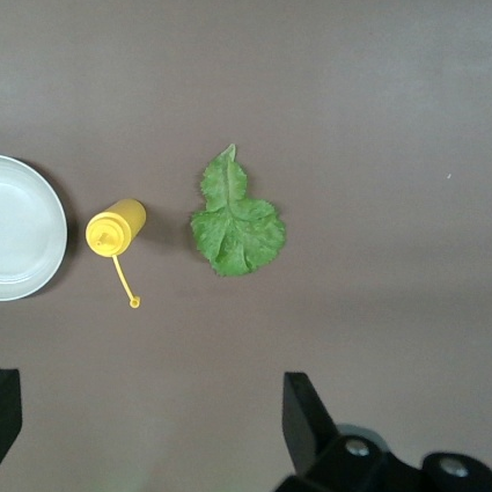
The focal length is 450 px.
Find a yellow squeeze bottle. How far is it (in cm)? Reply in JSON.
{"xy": [111, 229], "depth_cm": 44.9}
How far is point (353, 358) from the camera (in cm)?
62.3
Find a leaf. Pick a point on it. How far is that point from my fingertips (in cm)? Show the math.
Where the fingertips would meet: pixel (156, 382), depth ~ 16.4 cm
Leaf: pixel (237, 232), depth ~ 58.2 cm
Ahead = object depth - fingertip depth = 58.2 - 16.4 = 41.8 cm
Right of the fingertips ~ 7.8 cm
Down from the fingertips ~ -4.3 cm
Straight-line distance = sqrt(ahead**2 + right**2 + down**2) = sqrt(41.8**2 + 7.8**2 + (-4.3)**2) = 42.7 cm
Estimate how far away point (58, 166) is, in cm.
59.6
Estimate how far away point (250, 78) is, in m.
0.566
